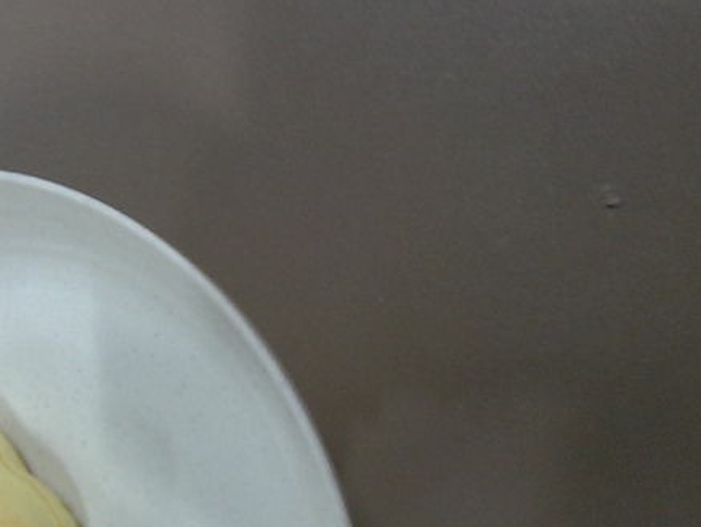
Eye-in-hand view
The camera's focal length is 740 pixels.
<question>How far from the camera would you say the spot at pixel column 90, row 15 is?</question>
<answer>26.1 centimeters</answer>
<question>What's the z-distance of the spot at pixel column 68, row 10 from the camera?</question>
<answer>26.4 centimeters</answer>
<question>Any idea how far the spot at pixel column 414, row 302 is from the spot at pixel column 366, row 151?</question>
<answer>5.0 centimeters</answer>
